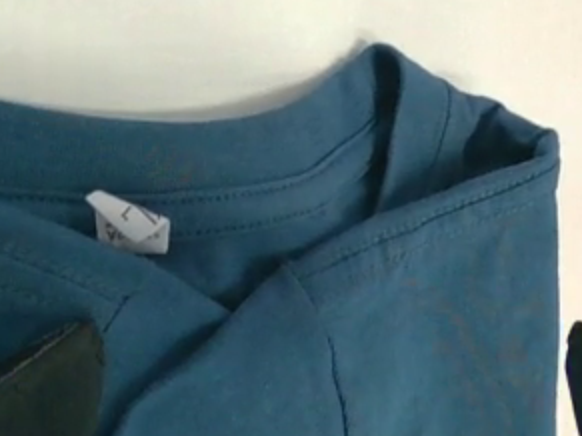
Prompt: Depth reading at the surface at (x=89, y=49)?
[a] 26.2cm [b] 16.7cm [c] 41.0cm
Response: b

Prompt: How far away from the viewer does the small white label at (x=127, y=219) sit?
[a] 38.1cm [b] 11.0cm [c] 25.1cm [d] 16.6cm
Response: d

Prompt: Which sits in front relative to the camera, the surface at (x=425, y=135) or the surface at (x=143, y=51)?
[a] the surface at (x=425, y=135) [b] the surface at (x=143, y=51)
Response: b

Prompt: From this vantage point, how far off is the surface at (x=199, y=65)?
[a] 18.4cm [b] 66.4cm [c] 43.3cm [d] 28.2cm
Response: a

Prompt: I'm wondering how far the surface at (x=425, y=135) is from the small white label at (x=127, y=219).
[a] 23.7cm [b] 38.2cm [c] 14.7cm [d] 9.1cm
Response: d

